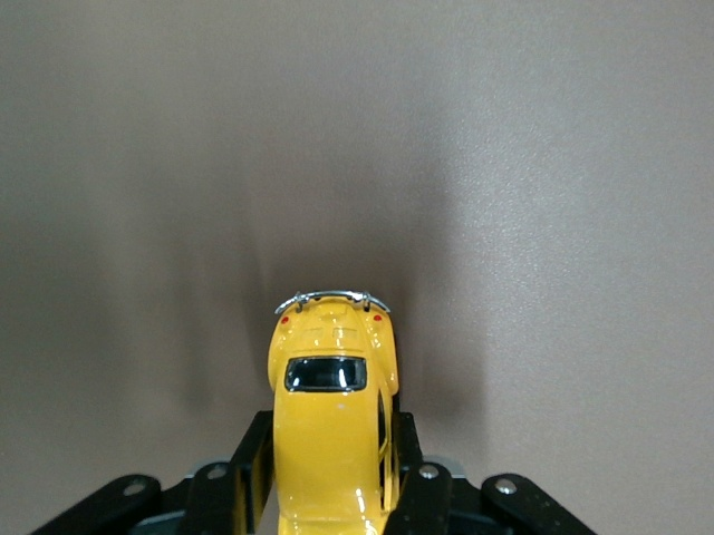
Q1. Guess how far pixel (555, 67) is from the lens. Give it in inches.
A1. 5.3

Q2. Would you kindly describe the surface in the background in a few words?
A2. A plain, smooth grey surface

Q3. So is pixel (167, 147) further from the camera than 10 inches, would you say? Return a boolean.
A3. false

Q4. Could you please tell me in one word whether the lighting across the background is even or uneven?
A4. Uneven

Q5. Please tell me the depth of the car at (331, 435) as seen from the camera. Give it in inches.
A5. 5.3

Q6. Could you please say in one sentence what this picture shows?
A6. A yellow toy car is held between the black jaws of a gripper in front of a plain grey surface.

